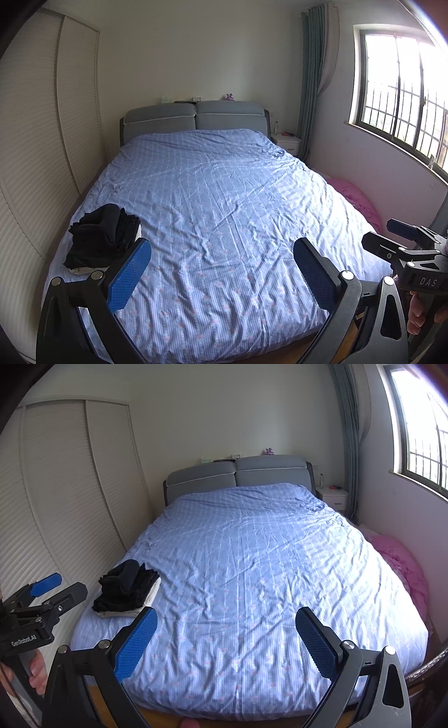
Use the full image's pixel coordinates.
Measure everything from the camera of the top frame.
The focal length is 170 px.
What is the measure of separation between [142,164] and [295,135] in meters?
2.35

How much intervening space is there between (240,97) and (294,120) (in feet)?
3.23

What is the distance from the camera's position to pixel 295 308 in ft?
1.45

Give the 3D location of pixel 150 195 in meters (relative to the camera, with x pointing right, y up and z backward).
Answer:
(-0.409, -0.034, -0.931)

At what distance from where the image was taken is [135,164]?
51.32 inches

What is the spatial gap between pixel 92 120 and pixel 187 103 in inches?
53.14

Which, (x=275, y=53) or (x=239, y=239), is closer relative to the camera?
(x=239, y=239)

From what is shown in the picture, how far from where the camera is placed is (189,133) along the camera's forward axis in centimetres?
178.4

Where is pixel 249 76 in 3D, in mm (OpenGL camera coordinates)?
(394, 1595, -2005)

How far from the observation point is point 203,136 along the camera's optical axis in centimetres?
174.0

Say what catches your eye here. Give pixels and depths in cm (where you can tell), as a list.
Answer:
- white nightstand (288, 141): 230.3 cm
- grey headboard (196, 118): 196.2 cm
- louvered wardrobe (42, 140)

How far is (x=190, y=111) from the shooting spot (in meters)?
1.94

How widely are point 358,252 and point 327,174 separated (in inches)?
67.52

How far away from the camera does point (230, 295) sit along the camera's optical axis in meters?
0.49

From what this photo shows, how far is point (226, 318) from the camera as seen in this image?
16.93 inches

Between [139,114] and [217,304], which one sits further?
[139,114]

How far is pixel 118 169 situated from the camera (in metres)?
1.24

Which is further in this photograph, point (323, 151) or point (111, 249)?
point (323, 151)
